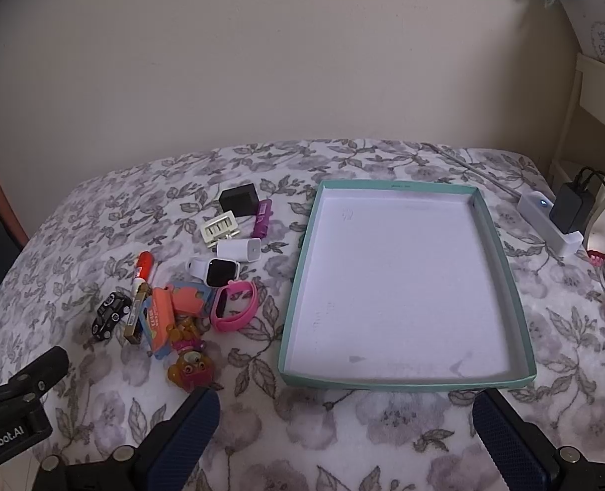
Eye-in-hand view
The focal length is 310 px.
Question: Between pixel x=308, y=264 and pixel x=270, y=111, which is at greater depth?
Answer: pixel x=270, y=111

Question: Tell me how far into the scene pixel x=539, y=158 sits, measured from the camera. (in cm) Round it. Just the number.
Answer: 53

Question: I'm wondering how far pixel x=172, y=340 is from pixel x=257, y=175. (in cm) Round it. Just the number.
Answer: 35

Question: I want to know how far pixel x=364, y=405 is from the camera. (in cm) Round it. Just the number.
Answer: 23

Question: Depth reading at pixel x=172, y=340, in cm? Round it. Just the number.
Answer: 28

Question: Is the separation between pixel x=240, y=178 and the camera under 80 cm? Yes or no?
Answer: Yes.

